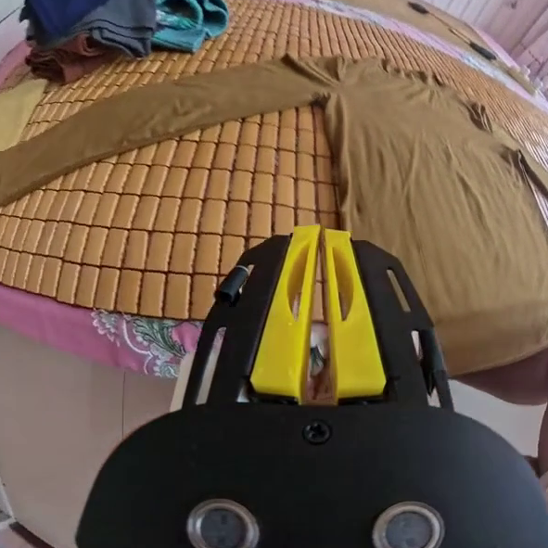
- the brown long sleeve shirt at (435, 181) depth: 34.3 cm
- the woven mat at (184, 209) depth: 28.7 cm
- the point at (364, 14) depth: 59.8 cm
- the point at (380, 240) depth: 30.1 cm
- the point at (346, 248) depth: 10.2 cm
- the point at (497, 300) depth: 29.5 cm
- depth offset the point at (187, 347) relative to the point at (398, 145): -9.7 cm
